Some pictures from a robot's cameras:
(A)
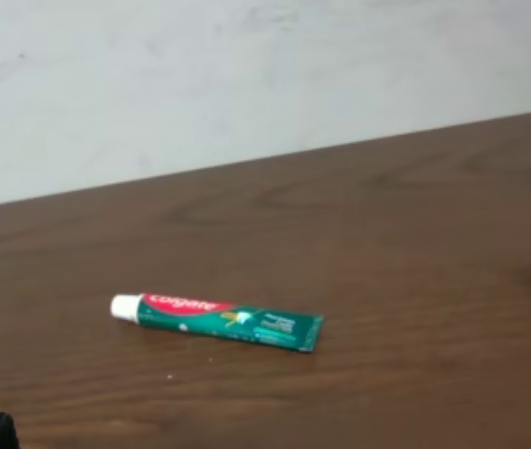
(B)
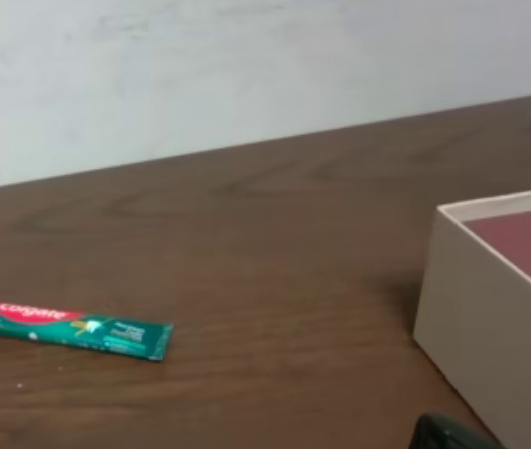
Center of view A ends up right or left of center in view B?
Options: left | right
left
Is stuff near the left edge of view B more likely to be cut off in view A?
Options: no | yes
no
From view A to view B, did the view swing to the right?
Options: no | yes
yes
